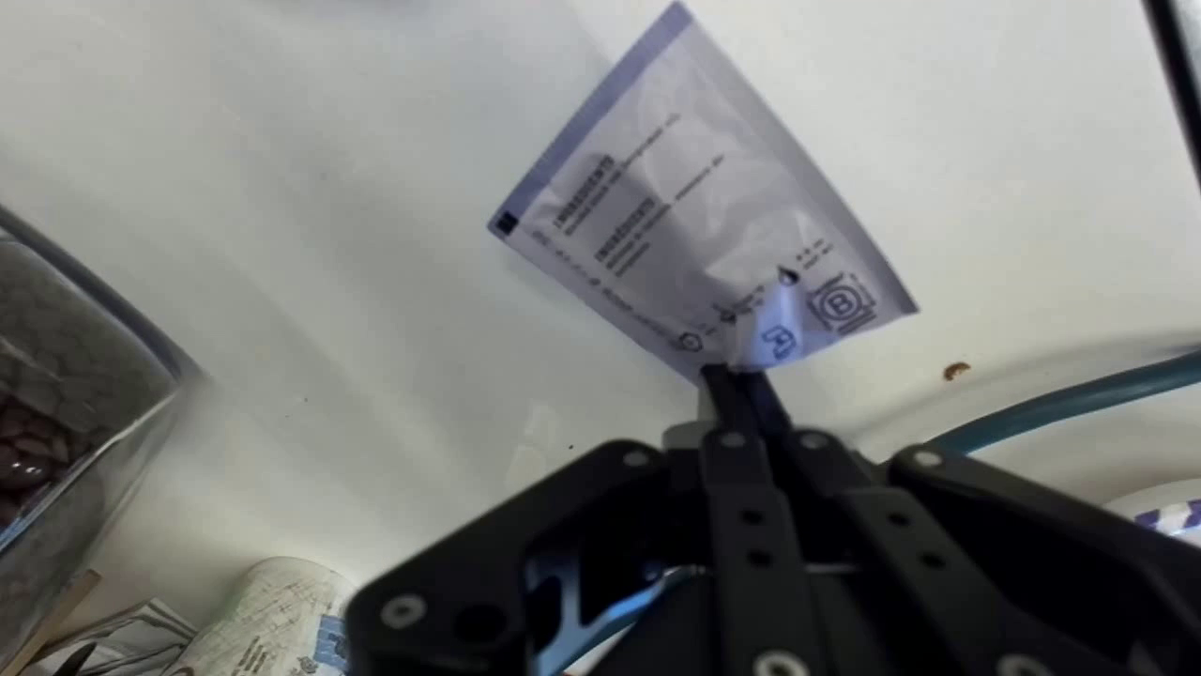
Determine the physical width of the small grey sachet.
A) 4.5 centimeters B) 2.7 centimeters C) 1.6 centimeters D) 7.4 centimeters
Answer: D
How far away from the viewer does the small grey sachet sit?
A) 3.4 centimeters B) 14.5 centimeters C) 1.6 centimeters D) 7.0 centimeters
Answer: B
